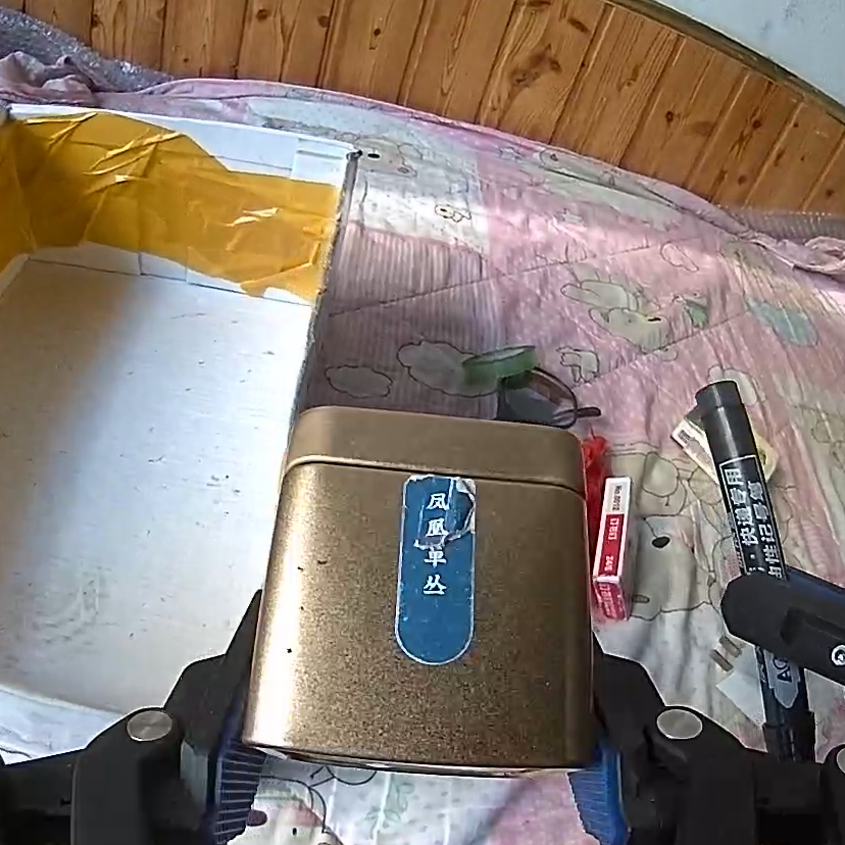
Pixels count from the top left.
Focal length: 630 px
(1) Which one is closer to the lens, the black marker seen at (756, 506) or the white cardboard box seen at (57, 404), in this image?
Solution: The black marker.
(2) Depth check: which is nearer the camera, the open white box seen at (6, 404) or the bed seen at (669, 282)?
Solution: The open white box.
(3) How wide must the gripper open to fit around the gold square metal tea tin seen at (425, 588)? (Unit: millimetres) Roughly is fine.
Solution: 44 mm.
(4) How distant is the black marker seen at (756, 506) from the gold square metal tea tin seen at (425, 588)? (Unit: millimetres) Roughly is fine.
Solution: 120 mm.
